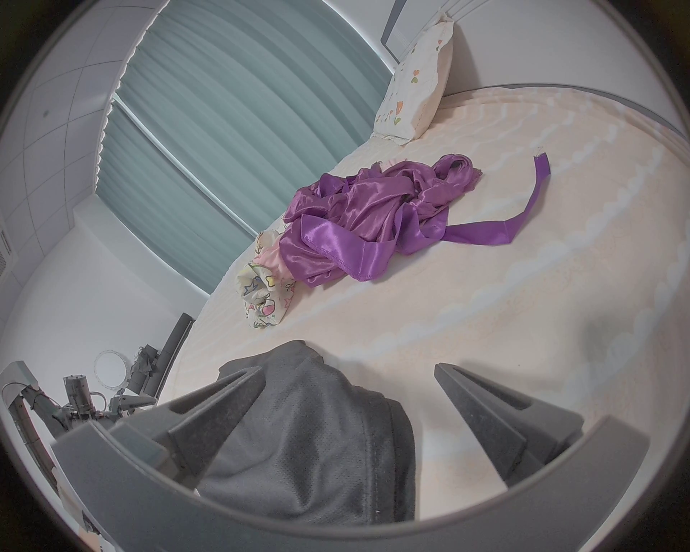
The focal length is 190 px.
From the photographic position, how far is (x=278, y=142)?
47.44 inches

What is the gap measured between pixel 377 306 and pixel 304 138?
151.8 centimetres

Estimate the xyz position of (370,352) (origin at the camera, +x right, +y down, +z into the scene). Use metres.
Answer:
(0.022, 0.062, 0.147)

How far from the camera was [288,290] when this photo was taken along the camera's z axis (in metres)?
0.288

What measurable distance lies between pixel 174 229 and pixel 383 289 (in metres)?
2.632

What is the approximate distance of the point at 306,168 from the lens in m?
1.354

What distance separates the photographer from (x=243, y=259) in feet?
3.938

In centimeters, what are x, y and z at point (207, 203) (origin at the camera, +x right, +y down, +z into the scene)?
(-135.4, -72.2, 152.6)

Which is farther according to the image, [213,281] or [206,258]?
[213,281]

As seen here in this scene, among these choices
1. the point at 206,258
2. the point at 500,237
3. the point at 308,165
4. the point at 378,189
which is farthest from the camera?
the point at 206,258

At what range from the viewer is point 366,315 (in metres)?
0.176

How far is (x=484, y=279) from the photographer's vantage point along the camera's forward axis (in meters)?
0.116

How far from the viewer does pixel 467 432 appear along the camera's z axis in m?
0.069

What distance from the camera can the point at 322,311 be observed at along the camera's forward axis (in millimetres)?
228

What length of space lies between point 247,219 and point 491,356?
1.992 meters

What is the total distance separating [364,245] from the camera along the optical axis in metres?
0.194

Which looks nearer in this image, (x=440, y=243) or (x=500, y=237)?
(x=500, y=237)

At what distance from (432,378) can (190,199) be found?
2.289 metres

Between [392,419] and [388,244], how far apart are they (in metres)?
0.131

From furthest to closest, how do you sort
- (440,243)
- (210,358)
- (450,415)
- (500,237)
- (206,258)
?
(206,258)
(210,358)
(440,243)
(500,237)
(450,415)

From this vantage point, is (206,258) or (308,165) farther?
(206,258)

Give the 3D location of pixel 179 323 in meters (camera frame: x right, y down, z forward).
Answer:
(-2.222, 0.633, 1.973)

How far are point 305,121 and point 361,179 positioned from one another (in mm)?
1368
